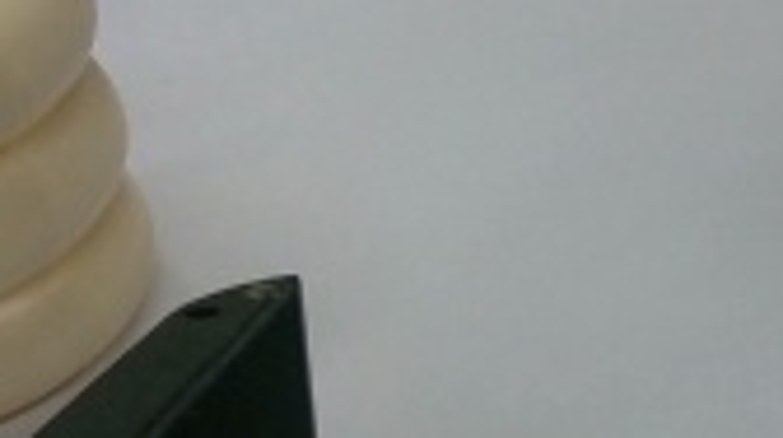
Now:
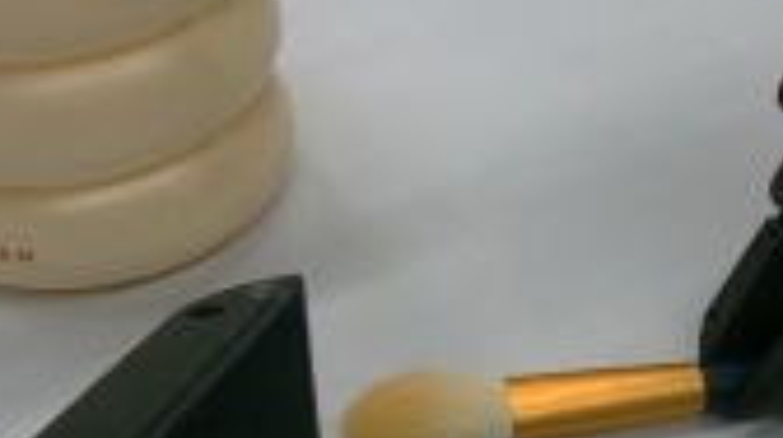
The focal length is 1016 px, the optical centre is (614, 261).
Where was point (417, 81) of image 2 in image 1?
[305, 177]
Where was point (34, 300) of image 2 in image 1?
out of view
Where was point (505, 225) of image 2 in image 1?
[395, 338]
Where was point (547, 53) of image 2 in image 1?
[448, 138]
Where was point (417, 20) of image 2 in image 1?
[308, 109]
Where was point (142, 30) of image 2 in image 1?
out of view
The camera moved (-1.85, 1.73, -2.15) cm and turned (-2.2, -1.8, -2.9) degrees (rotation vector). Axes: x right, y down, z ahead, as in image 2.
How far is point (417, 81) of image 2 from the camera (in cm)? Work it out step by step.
Same point in image 1: (305, 177)
Lens distortion: small
With the camera's turn undone = (305, 177) rotated by (2.2, 1.8, 2.9) degrees = (344, 124)
Shift in x = 344 - 417 = -73 px
Pixels from centre = 344 - 614 = -270 px
Depth = (focal length * move right - pixels from centre * move ahead) / shift = (1016 * (-1.85) - (-270) * (-2.15)) / (-73) = (-1879.6 - 580.5) / (-73) = -2460.1 / (-73) = 33.7 cm
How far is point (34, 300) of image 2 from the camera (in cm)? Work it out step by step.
Same point in image 1: out of view, so can't triangulate
Depth by eye: about 24.7 cm
